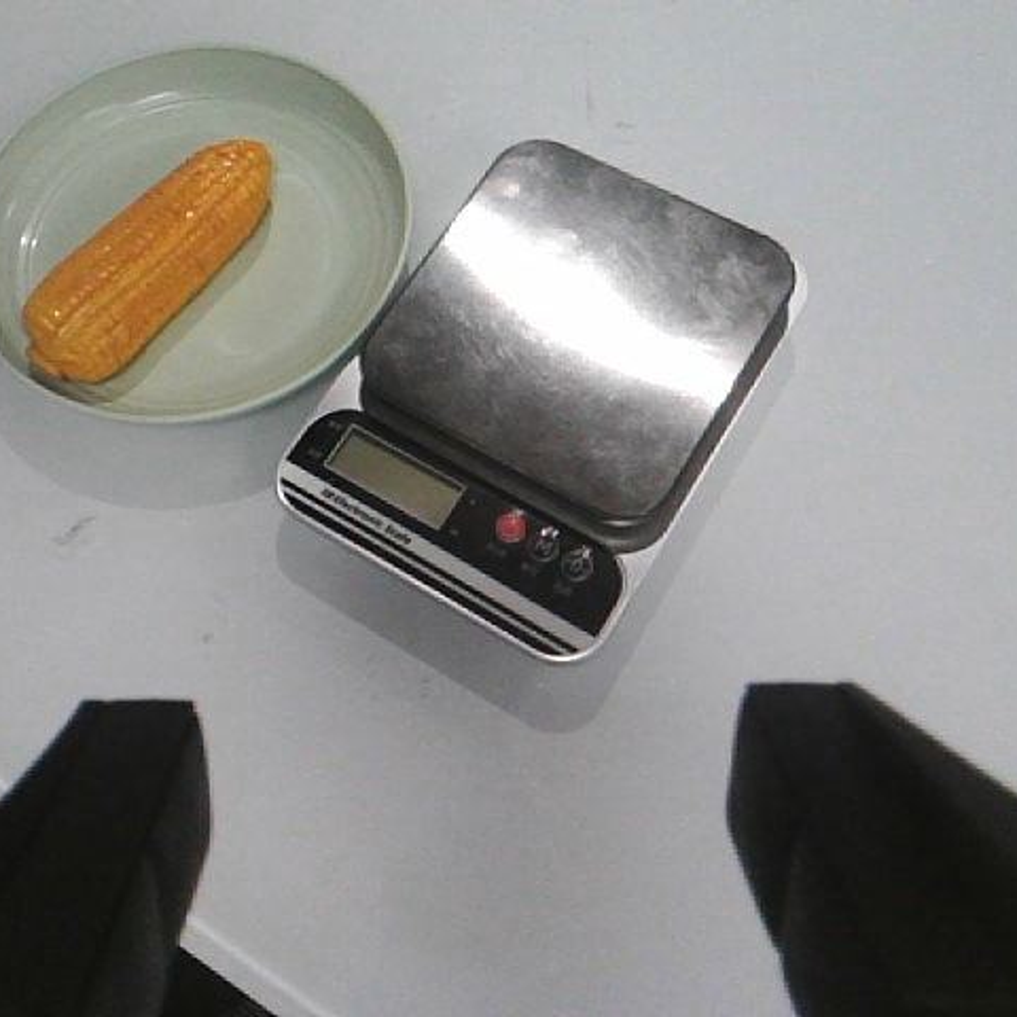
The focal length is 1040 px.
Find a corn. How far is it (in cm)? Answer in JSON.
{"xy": [104, 301], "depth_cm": 42.3}
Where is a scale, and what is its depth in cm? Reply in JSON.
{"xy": [520, 433], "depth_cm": 39.6}
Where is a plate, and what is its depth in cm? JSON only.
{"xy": [284, 312], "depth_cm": 46.1}
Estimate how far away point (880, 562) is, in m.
0.41
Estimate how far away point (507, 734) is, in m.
0.39
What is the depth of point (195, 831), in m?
0.10
